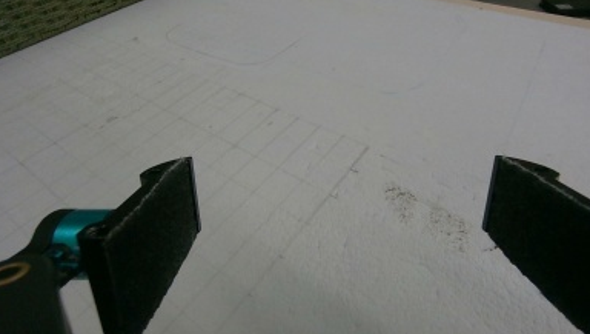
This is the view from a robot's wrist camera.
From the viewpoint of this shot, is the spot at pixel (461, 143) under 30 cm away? yes
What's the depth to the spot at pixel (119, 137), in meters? roughly 0.249 m
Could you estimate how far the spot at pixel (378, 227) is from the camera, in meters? roughly 0.180 m
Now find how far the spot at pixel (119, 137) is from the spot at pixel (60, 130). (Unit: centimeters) roughly 5.3 cm
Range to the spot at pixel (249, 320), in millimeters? roughly 152 mm
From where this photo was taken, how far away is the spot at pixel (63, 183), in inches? roughly 8.7 in
